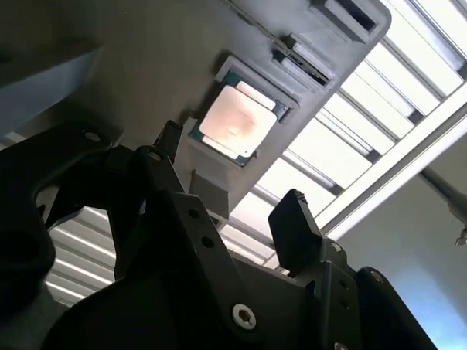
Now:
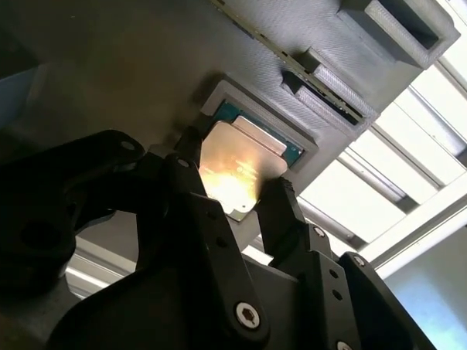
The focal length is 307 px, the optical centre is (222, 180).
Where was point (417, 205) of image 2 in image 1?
[381, 155]
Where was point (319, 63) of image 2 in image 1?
[297, 42]
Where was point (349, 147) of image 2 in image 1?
[324, 107]
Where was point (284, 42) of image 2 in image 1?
[273, 28]
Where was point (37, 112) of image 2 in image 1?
[94, 82]
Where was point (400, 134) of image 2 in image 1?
[362, 97]
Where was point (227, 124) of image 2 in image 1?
[232, 88]
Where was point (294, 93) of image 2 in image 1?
[280, 64]
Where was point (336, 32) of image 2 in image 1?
[309, 20]
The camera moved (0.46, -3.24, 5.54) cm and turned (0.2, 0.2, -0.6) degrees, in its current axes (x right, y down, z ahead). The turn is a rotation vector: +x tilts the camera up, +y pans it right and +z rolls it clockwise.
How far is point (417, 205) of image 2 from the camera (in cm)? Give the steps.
Same point in image 1: (381, 155)
Lens distortion: small
Without the rotation = (381, 155) rotated by (-0.2, -0.2, 0.6) degrees = (380, 158)
Disparity in y = 158 - 205 = -47 px
Pixels from centre = 158 - 180 = -22 px
Depth = (focal length * move down - pixels from centre * move ahead) / disparity = (307 * (-3.24) - (-22) * 5.54) / (-47) = (-994.68 - (-121.88)) / (-47) = -872.8 / (-47) = 18.6 cm
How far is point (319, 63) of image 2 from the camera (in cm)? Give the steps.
Same point in image 1: (297, 42)
Lens distortion: small
Without the rotation = (297, 42) rotated by (-0.2, -0.2, 0.6) degrees = (297, 44)
Disparity in x = 297 - 319 = -22 px
Pixels from centre = 297 - 222 = 75 px
Depth = (focal length * move right - pixels from centre * move ahead) / disparity = (307 * 0.46 - 75 * 5.54) / (-22) = (141.22 - 415.5) / (-22) = -274.28 / (-22) = 12.5 cm
